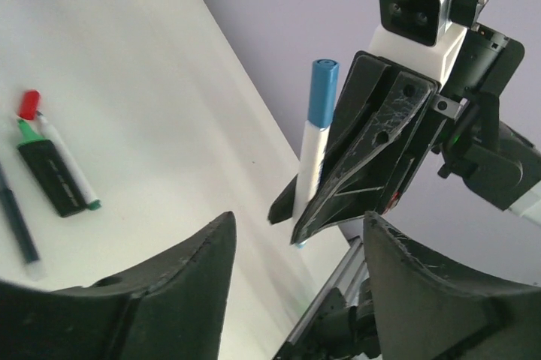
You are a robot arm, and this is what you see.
how far and which way, in camera directions (left/right, up/down, forward/back), is the slim white pen @ <47, 130> from the blue cap @ <324, 67>?
[A] 0.25m to the left / 0.00m down / 0.16m forward [B] 0.25m to the right / 0.00m down / 0.16m forward
[A] 0.25m to the left / 0.00m down / 0.16m forward
Horizontally in the image, is the slim black pen @ <5, 194> on the left or the right of the blue cap @ <324, 67>?
[A] left [B] right
[A] left
Judging by the photo, is the red cap @ <28, 109> more to the left or more to the right than the blue cap @ <324, 67>?
[A] right [B] left
[B] left
